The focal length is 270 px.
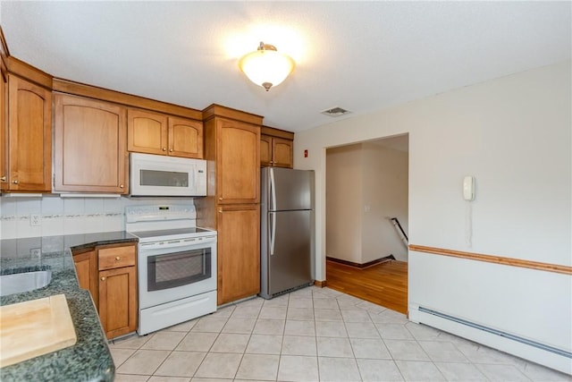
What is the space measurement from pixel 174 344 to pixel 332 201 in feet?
11.9

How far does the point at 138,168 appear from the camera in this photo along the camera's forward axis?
267 centimetres

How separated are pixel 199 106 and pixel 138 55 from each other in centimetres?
112

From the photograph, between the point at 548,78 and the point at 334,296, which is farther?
the point at 334,296

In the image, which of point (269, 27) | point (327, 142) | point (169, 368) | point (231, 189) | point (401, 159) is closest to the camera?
point (269, 27)

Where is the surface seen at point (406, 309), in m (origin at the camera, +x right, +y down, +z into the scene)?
(1.35, 1.33, 2.99)

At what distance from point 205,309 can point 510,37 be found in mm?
3368

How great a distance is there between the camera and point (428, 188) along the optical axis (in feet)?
8.75

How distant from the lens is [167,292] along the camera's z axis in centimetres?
258

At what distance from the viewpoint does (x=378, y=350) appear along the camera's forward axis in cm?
224

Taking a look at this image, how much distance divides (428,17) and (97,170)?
284 cm

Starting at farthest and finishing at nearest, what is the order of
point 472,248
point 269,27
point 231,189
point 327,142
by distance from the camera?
point 327,142 → point 231,189 → point 472,248 → point 269,27

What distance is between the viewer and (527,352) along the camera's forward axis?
2074 mm

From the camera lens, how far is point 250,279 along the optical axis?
3.27 meters

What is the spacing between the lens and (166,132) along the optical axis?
289cm

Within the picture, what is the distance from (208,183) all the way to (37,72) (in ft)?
5.49

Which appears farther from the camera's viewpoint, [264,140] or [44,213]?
[264,140]

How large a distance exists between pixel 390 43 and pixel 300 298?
2.87 meters

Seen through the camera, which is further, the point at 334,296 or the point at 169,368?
the point at 334,296

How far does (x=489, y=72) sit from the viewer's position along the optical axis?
7.00 feet

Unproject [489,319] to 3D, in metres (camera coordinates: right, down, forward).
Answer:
(1.73, 1.09, 2.27)

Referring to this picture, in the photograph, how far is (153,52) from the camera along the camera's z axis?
1.83 metres

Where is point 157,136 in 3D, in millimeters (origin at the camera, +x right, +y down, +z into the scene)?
(-1364, -580, 2838)
